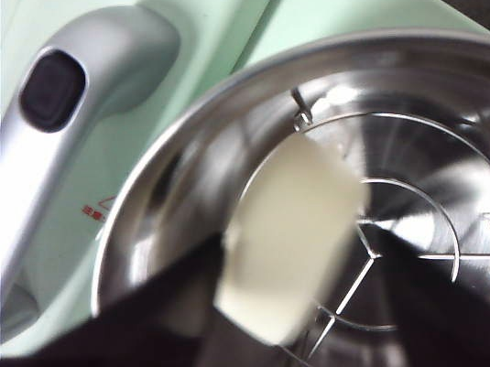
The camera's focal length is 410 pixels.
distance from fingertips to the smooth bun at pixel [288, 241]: 12 millimetres
